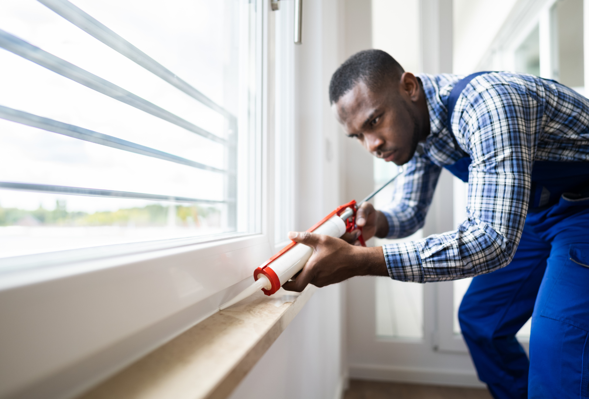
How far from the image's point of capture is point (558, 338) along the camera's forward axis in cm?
66

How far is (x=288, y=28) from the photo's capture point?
1.00 m

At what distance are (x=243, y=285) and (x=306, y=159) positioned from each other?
58cm

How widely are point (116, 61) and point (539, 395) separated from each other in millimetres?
985

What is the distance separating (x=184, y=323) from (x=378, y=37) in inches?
64.1

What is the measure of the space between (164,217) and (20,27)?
48 cm

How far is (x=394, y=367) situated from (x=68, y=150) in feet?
5.57

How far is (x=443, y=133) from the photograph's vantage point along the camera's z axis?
936 mm

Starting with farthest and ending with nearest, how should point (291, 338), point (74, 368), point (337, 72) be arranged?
point (337, 72) > point (291, 338) > point (74, 368)

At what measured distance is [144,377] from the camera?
0.95ft

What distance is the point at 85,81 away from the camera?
353mm

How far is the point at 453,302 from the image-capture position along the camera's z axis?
153 cm

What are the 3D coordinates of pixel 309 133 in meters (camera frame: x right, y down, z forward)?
(0.05, -0.23, 1.09)

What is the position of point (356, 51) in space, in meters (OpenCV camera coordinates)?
(0.31, -0.74, 1.58)

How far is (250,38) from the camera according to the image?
74cm

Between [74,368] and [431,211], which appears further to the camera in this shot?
[431,211]

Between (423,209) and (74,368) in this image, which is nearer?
(74,368)

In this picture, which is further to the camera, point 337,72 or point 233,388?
point 337,72

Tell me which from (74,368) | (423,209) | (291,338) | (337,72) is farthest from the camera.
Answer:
(423,209)

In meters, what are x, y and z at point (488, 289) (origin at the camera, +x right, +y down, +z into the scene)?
(0.66, 0.31, 1.08)

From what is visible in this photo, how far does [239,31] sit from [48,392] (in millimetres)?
742

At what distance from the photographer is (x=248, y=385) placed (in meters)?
0.46

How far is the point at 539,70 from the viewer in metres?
1.62
